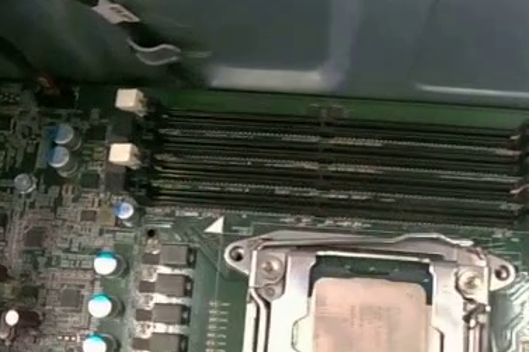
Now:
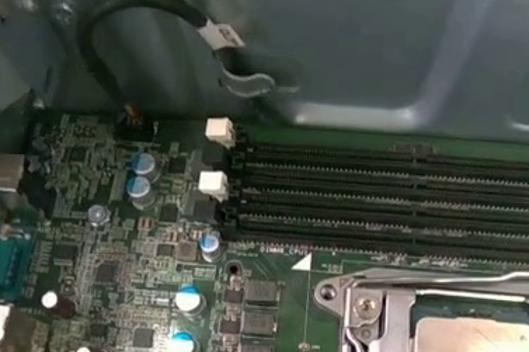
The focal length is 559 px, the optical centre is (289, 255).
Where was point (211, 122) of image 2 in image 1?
[120, 93]
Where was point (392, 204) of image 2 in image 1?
[300, 167]
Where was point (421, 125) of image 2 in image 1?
[332, 87]
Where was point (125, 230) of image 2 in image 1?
[51, 197]
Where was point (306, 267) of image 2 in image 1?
[218, 229]
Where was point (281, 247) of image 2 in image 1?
[195, 211]
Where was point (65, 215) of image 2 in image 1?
out of view
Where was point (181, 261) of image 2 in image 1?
[103, 226]
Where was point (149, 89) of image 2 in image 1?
[62, 58]
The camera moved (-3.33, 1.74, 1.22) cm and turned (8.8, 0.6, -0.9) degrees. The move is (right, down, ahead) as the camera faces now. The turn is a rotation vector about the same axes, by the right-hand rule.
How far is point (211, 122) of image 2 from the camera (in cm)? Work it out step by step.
In image 1: (120, 93)
Lens distortion: small
Without the rotation = (120, 93) rotated by (-8.8, -0.6, 0.9) degrees = (121, 180)
Parallax in x = 121 - 211 = -90 px
Pixels from centre = 121 - 289 = -168 px
Depth = (focal length · move right - pixels from centre · move ahead) / parallax = (559 · (-3.33) - (-168) · 1.22) / (-90) = (-1861.47 - (-204.96)) / (-90) = -1656.51 / (-90) = 18.4 cm
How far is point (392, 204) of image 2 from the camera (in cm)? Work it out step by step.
In image 1: (300, 167)
Lens distortion: small
Without the rotation = (300, 167) rotated by (-8.8, -0.6, 0.9) degrees = (295, 254)
Parallax in x = 295 - 392 = -97 px
Pixels from centre = 295 - 289 = 6 px
Depth = (focal length · move right - pixels from centre · move ahead) / parallax = (559 · (-3.33) - 6 · 1.22) / (-97) = (-1861.47 - 7.32) / (-97) = -1868.79 / (-97) = 19.3 cm
